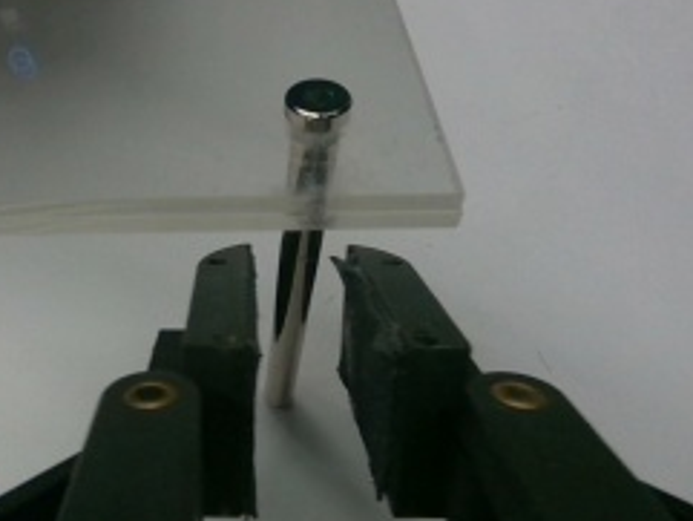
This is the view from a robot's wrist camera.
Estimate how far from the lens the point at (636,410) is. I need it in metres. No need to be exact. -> 0.14 metres.
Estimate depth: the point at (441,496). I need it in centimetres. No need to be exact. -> 8 centimetres.
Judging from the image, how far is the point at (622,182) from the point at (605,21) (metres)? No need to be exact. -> 0.06 metres.
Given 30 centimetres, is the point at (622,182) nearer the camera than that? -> Yes.
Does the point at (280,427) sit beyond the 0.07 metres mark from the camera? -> Yes.
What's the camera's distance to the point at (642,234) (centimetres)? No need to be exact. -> 16 centimetres.
